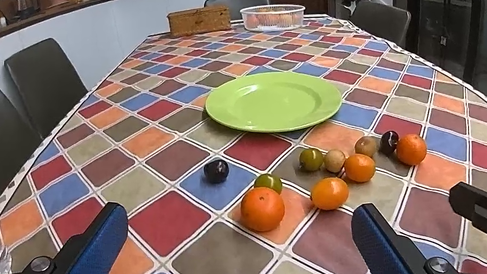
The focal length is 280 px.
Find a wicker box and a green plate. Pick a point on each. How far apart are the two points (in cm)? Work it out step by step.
Wicker box: at (208, 19), depth ~ 108.8 cm
Green plate: at (264, 102), depth ~ 47.0 cm
Gap in the image plane ~ 42.5 cm
Depth gap = 108.8 - 47.0 = 61.8 cm
Straight-line distance = sqrt(gap in the image plane**2 + depth gap**2) = sqrt(42.5**2 + 61.8**2) = 75.0 cm
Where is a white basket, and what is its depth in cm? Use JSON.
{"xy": [274, 17], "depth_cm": 100.5}
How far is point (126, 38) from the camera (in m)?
2.039
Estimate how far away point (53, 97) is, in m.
0.976
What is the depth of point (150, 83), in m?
0.639
